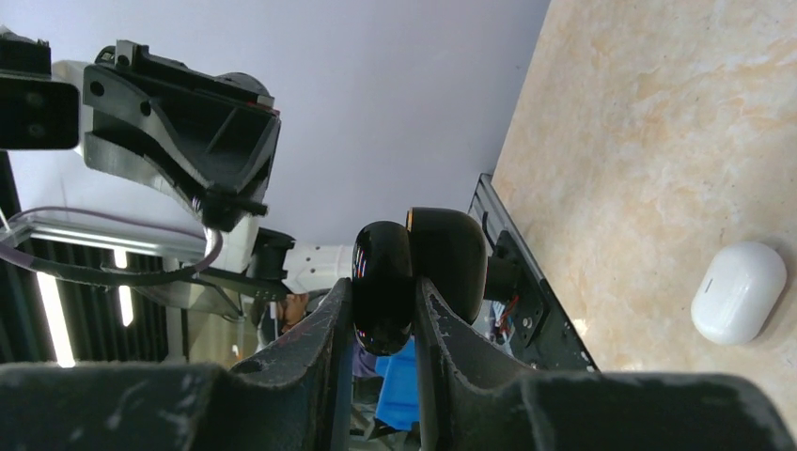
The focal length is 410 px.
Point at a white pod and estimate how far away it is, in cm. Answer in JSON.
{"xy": [739, 292], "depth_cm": 23.9}
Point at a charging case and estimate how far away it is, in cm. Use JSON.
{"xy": [383, 282], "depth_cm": 13.2}
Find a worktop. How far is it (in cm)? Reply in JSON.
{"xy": [658, 141], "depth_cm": 35.5}
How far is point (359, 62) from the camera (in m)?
0.72
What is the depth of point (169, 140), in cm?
19.8
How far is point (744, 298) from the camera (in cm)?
23.7
